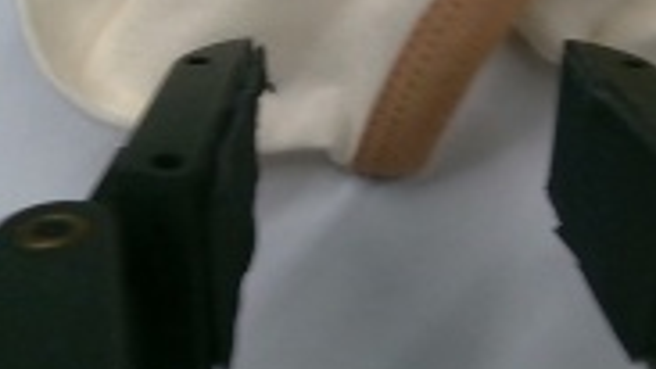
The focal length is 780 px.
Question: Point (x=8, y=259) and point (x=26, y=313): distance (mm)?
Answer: Looks like 7 mm.

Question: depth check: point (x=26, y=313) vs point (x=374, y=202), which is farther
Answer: Point (x=374, y=202) sits farther back.

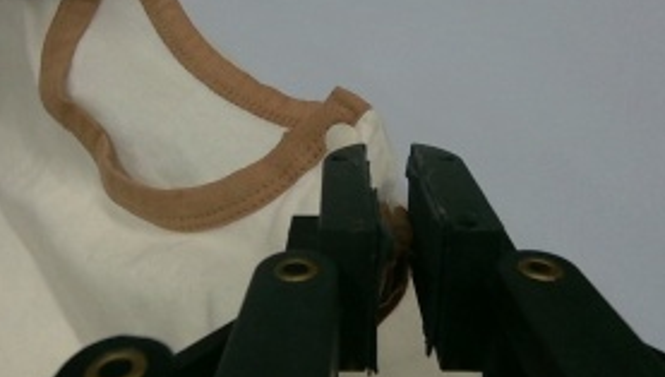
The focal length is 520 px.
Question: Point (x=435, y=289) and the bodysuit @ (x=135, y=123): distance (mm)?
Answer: Looks like 119 mm.

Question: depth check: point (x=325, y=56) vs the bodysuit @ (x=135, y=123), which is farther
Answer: Point (x=325, y=56) sits farther back.

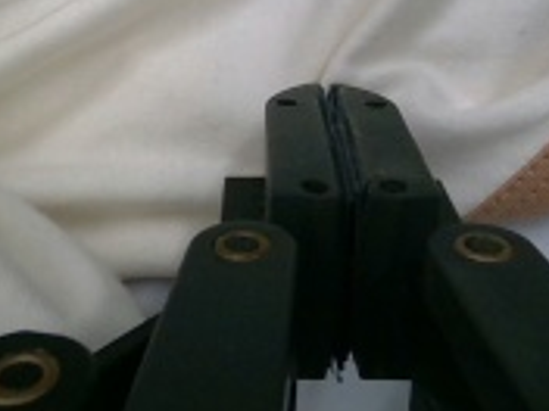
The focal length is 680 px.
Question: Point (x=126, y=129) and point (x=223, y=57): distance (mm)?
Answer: Looks like 20 mm.

